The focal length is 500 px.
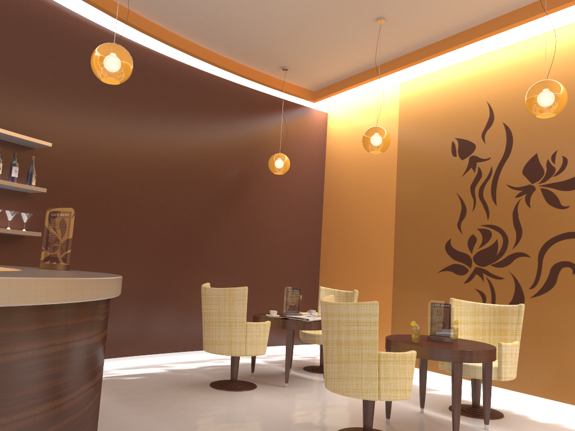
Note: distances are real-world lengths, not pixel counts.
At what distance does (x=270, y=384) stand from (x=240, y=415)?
4.01 feet

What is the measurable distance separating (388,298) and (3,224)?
458 cm

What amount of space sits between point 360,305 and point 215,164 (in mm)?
3905

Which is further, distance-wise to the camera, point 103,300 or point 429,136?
point 429,136

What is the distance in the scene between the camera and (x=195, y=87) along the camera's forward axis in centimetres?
659

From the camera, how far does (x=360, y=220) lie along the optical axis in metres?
7.24

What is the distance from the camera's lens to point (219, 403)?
14.3ft

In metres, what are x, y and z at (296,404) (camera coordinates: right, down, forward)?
(0.08, 1.70, 4.49)

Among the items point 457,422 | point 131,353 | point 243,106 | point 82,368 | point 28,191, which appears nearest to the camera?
point 82,368

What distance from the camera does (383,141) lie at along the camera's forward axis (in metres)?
5.19

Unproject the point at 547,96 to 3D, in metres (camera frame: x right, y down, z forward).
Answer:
(1.96, -0.89, 3.74)

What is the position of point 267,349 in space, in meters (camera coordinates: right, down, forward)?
(-0.29, 1.96, 7.29)

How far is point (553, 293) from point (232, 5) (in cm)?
445

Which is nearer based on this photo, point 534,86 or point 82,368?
point 82,368

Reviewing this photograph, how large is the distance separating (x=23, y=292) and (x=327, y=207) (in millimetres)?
6321

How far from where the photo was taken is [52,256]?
3314 millimetres

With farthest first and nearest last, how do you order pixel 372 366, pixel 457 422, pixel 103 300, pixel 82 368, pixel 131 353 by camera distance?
pixel 131 353, pixel 457 422, pixel 372 366, pixel 103 300, pixel 82 368

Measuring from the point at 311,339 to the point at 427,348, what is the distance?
2.40 m

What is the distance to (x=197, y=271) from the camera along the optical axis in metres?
6.49

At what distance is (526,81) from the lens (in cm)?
542

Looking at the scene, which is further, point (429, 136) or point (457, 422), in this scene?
point (429, 136)

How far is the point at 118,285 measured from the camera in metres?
2.55

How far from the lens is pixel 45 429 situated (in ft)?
6.40
